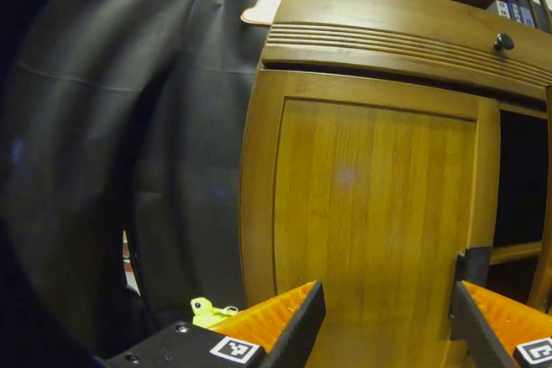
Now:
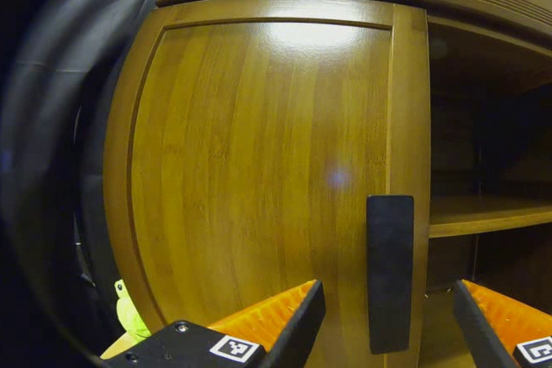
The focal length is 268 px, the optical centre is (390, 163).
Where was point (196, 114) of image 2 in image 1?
[336, 189]
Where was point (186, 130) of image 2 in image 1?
[328, 201]
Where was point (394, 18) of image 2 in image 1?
[478, 112]
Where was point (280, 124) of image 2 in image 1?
[404, 199]
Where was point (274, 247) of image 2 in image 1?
[394, 279]
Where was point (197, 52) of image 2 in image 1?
[327, 133]
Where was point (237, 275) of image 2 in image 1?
[363, 299]
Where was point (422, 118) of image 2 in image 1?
[493, 192]
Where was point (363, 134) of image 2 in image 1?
[457, 204]
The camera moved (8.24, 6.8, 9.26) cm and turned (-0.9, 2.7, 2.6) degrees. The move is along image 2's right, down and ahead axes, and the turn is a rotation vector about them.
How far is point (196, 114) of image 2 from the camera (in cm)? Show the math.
Match in image 1: (336, 189)
Lens distortion: too large to triangulate
Depth by eye ≈ 16.0 cm
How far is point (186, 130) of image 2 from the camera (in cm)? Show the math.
Match in image 1: (328, 201)
Lens distortion: too large to triangulate
Depth by eye ≈ 15.7 cm
